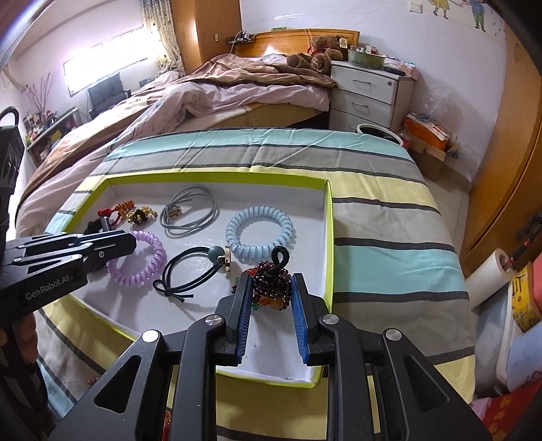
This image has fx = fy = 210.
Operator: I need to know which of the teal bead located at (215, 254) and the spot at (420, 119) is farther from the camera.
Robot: The spot at (420, 119), I'd say.
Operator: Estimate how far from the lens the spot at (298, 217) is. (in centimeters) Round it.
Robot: It's 18 cm away.
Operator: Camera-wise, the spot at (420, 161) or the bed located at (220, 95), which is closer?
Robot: The bed located at (220, 95), I think.
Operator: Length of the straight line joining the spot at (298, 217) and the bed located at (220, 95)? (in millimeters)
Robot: 830 mm or so.
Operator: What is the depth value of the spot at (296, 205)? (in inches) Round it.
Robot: That's 7 in.
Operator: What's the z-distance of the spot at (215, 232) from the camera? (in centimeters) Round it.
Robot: I'd estimate 18 cm.
